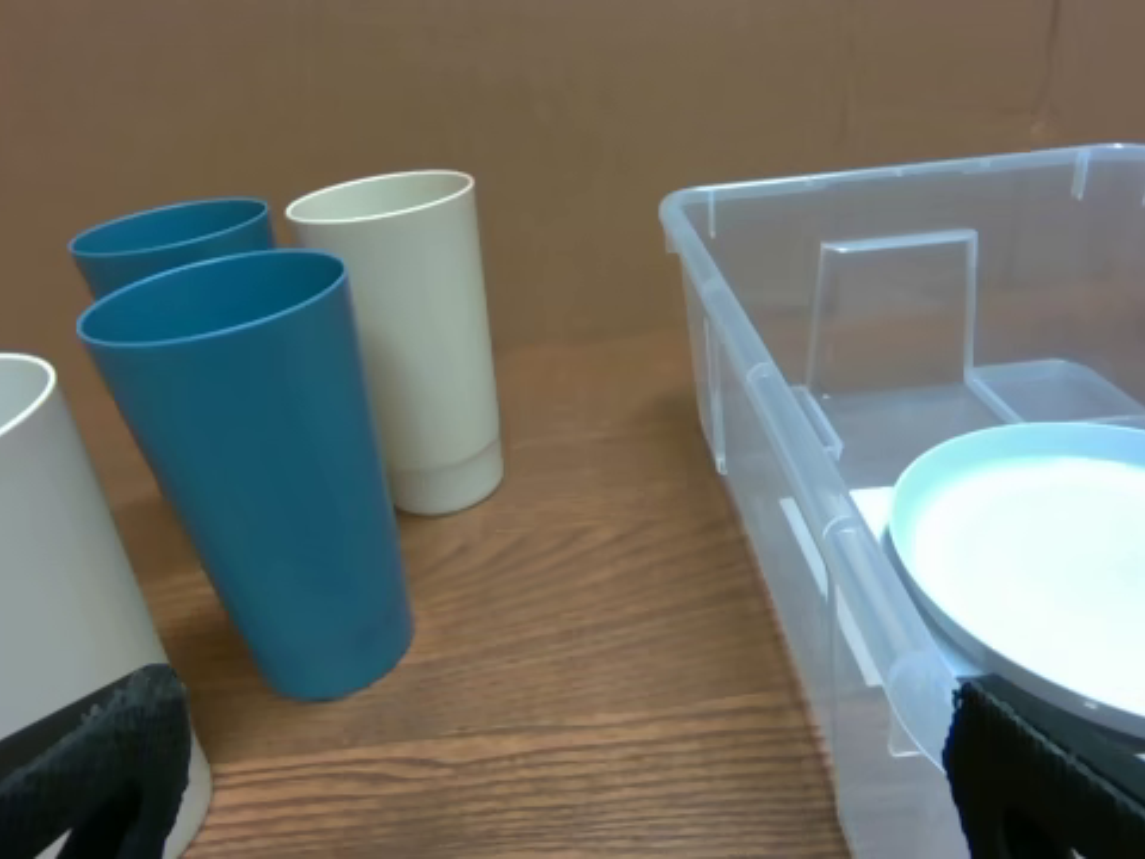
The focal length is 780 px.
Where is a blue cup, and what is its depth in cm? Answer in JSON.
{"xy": [225, 347], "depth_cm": 23.2}
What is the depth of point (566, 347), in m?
0.607
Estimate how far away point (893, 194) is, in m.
0.419
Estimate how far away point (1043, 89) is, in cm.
54.9
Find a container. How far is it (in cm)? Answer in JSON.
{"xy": [941, 299], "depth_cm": 44.7}
